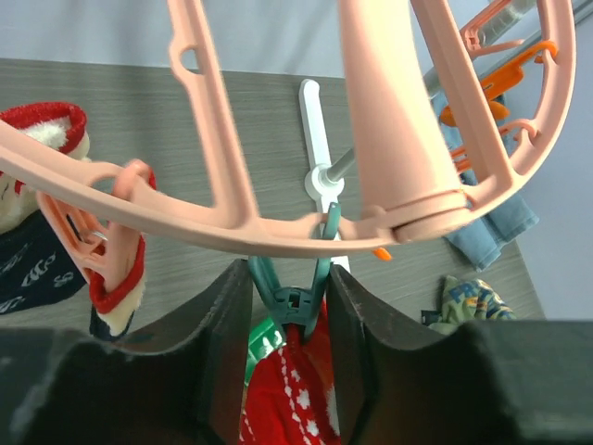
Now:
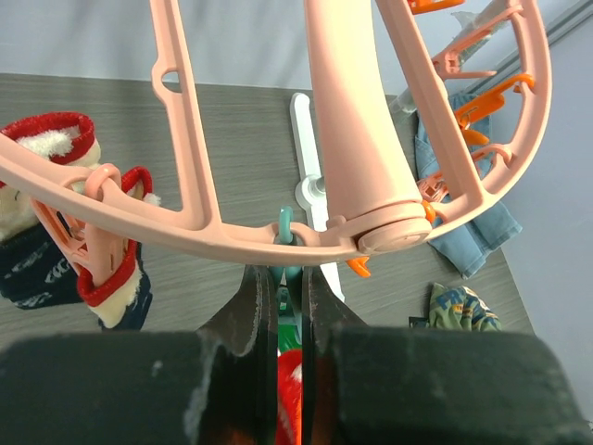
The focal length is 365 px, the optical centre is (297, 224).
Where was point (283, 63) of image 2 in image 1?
[292, 48]
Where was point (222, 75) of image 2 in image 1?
[229, 61]
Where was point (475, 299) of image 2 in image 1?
[490, 293]
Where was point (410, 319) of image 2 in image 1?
[423, 312]
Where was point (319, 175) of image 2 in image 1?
[329, 164]
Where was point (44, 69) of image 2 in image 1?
[46, 55]
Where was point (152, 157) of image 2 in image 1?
[157, 145]
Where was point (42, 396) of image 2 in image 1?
on the gripper
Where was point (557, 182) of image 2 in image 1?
[576, 171]
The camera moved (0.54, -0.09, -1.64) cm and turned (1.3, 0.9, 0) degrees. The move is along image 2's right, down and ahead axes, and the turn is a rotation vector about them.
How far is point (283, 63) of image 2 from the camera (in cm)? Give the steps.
Same point in image 1: (292, 48)
Lens distortion: small
Without the rotation = (292, 48) rotated by (-1.3, -0.9, 0) degrees = (286, 58)
Disparity in y = 58 − 63 = -5 px, too small to triangulate
Depth ≈ 59.9 cm
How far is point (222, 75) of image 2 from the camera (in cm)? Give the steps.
Same point in image 1: (229, 61)
Lens distortion: small
Without the rotation = (229, 61) rotated by (-1.3, -0.9, 0) degrees = (224, 70)
Disparity in y = 70 − 75 = -5 px, too small to triangulate
Depth ≈ 58.8 cm
